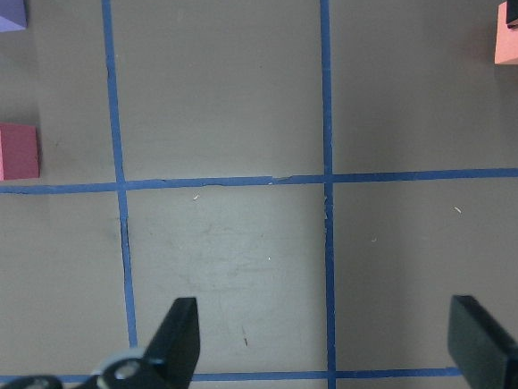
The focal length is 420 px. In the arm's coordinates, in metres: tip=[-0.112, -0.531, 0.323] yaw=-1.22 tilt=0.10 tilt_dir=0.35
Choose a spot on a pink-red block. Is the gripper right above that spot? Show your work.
Pink-red block: at (19, 142)
Going straight down, the gripper lands at: (310, 207)
Error right in the image: about -0.317 m
Error up in the image: about 0.081 m
Image right, in the arm's axes = (cos(yaw), sin(yaw)) = (cos(-1.22), sin(-1.22)) = (0.344, -0.939)
Image up, in the arm's axes = (-sin(yaw), cos(yaw)) = (0.939, 0.344)
Move = error right * image right + error up * image up = -0.317 * (0.344, -0.939) + 0.081 * (0.939, 0.344) = (-0.033, 0.326) m
Target = tip + move = (-0.112, -0.531) + (-0.033, 0.326) = (-0.145, -0.205) m
Distance to move = sqrt((-0.033)^2 + 0.326^2) = 0.328 m
Lined up (within 0.02 m)? 0.328 >= 0.02, so no
